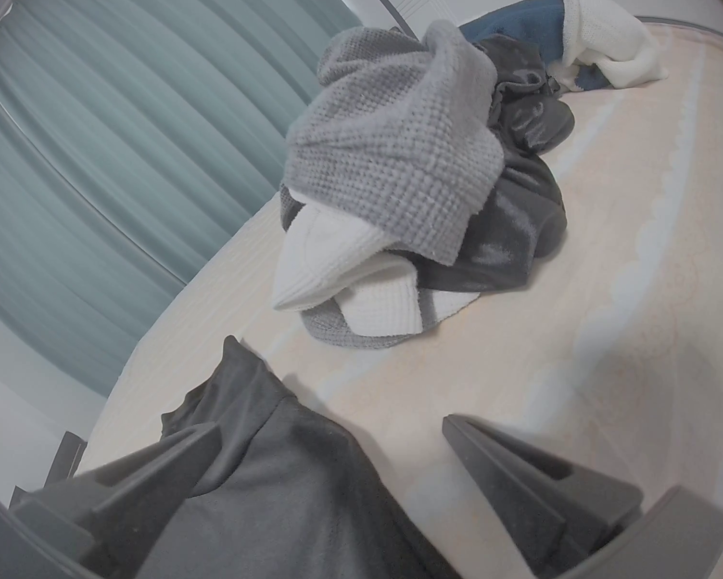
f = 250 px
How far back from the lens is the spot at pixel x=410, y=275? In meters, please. About 0.113 m.
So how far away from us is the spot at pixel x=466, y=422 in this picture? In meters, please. About 0.082 m.
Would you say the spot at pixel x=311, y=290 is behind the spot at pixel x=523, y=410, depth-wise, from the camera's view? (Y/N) Y.
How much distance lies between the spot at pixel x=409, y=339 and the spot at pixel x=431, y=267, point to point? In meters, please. About 0.040 m.
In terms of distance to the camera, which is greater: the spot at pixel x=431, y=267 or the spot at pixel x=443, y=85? The spot at pixel x=431, y=267.
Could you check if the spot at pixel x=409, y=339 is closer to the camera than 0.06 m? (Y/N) N.
